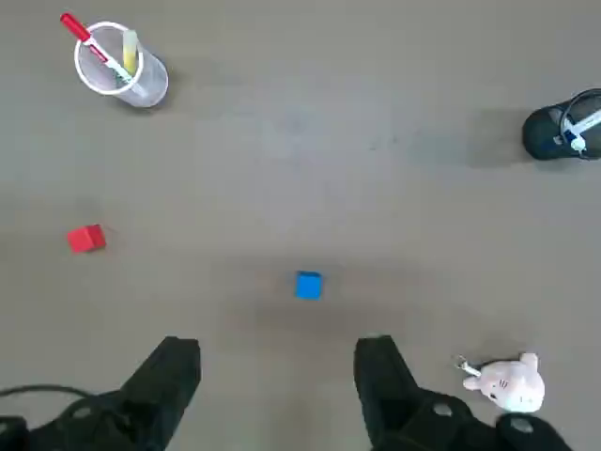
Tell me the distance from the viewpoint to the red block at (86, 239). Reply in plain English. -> 55.6 centimetres, roughly.
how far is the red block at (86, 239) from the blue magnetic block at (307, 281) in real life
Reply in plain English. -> It comes to 34.6 centimetres.
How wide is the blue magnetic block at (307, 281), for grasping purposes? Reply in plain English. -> Somewhere near 3.8 centimetres.
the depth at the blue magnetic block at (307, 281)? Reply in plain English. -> The camera is 56.3 centimetres from the blue magnetic block at (307, 281).
